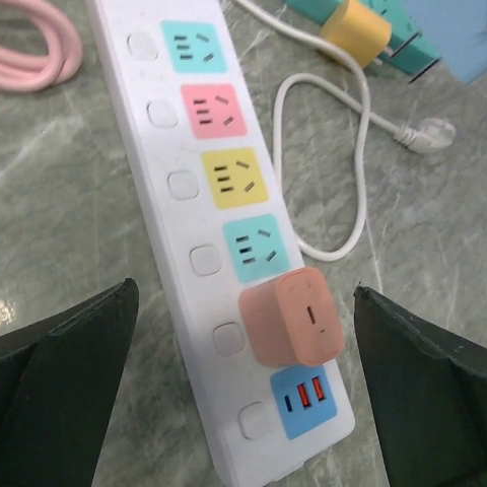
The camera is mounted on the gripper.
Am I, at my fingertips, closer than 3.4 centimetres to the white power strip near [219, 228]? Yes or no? no
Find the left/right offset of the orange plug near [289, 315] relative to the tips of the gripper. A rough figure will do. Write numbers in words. right by two centimetres
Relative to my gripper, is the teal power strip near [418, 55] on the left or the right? right
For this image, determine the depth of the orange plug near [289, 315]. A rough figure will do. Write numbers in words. seventeen centimetres
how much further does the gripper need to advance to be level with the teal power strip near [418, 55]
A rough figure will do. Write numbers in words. twenty-seven centimetres
